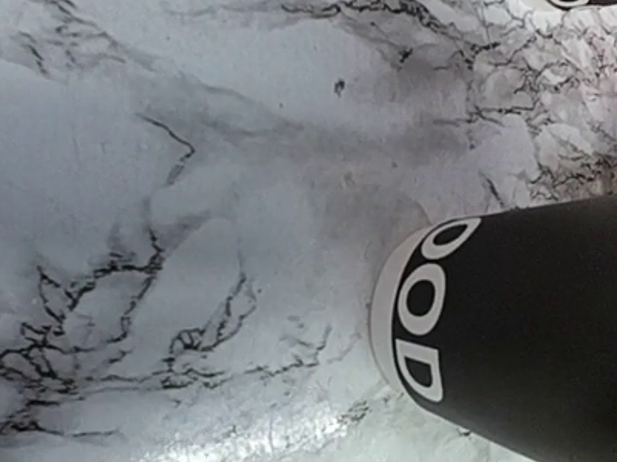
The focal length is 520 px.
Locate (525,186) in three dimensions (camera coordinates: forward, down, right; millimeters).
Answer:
(205, -19, 91)

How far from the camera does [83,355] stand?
0.111 metres

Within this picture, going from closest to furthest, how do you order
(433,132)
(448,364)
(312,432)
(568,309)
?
(568,309) < (448,364) < (312,432) < (433,132)

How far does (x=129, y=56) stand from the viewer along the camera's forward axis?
0.117 m

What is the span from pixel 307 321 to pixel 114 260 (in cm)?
5.7

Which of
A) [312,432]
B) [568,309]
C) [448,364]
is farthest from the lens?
[312,432]

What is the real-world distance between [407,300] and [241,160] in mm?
59

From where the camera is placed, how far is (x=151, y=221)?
0.121 metres

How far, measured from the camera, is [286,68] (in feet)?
0.463

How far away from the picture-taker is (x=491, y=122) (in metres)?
0.192

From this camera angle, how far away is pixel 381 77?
16.1cm

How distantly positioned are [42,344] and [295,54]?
0.334 ft

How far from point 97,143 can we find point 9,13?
0.039 meters

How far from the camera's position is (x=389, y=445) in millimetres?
163

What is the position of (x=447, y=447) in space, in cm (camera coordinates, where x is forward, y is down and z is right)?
(18.0, 8.2, 5.2)

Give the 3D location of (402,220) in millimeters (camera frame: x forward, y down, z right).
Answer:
(165, -3, 30)

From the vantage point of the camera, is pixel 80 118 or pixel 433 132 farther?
pixel 433 132

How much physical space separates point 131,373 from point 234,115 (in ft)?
0.231

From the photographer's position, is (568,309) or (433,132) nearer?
(568,309)

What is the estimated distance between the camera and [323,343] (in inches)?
5.83

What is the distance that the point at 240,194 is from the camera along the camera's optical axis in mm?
134

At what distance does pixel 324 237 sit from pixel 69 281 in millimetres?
71

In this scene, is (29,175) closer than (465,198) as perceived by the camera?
Yes
